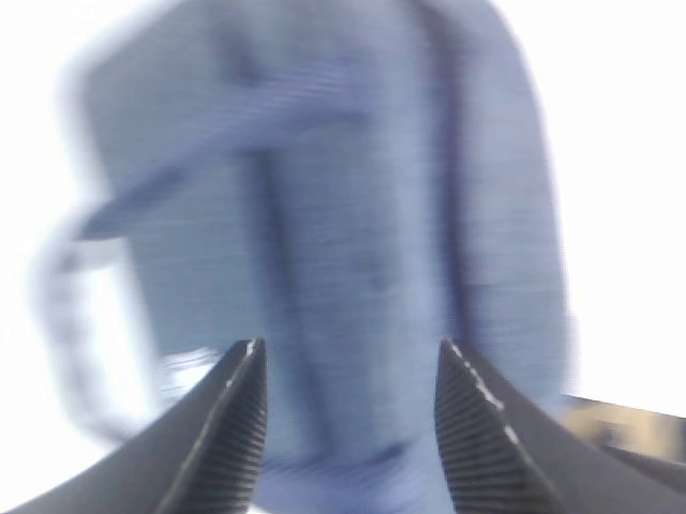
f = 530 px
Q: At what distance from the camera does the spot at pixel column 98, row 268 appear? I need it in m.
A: 0.285
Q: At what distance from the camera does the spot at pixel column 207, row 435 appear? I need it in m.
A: 0.079
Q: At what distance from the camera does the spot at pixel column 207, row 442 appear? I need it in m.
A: 0.077
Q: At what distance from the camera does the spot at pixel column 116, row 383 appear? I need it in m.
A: 0.296
